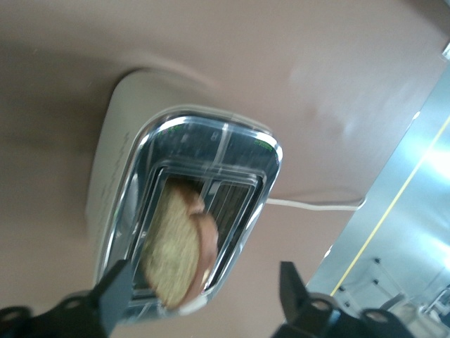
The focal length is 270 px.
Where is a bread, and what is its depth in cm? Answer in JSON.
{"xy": [178, 256], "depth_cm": 23.9}
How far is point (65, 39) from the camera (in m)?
0.299
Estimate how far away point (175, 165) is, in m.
0.225
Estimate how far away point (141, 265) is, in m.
0.271
